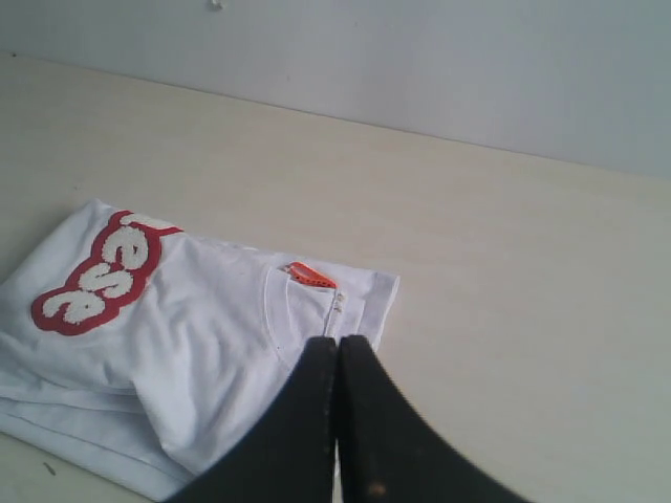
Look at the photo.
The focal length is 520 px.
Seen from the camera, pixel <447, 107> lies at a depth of 57.3 cm.
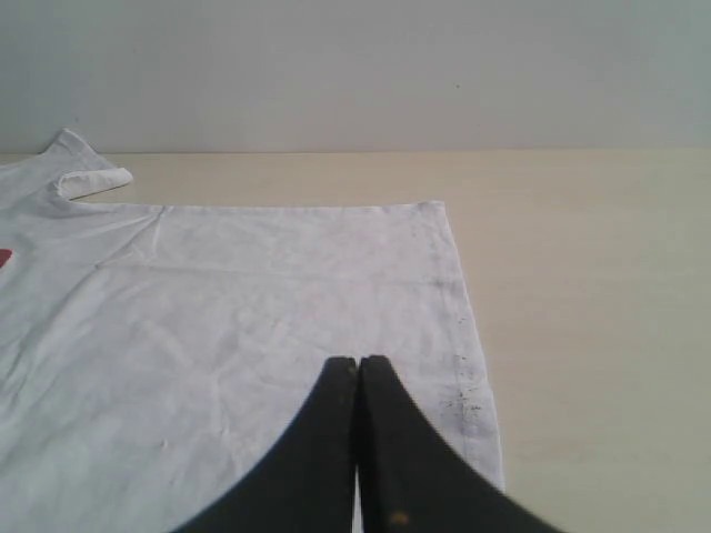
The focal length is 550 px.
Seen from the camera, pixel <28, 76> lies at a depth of 61.4 cm.
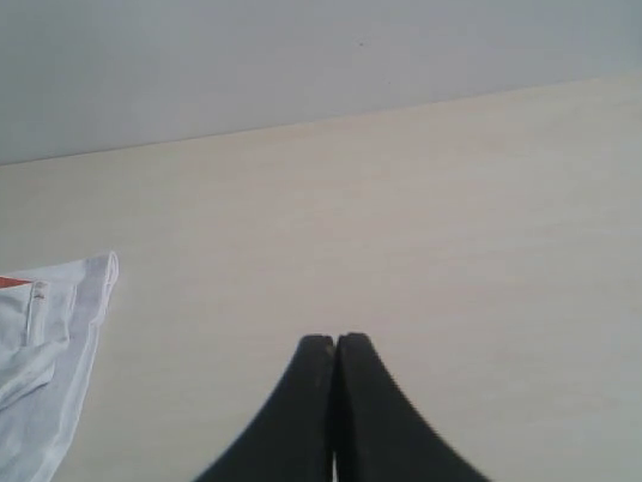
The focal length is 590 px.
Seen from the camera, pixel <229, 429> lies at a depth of 33.1 cm.
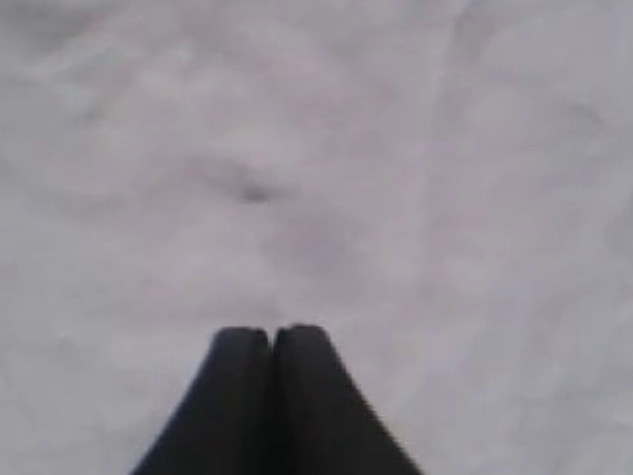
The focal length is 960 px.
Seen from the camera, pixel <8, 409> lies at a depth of 18.1 cm.
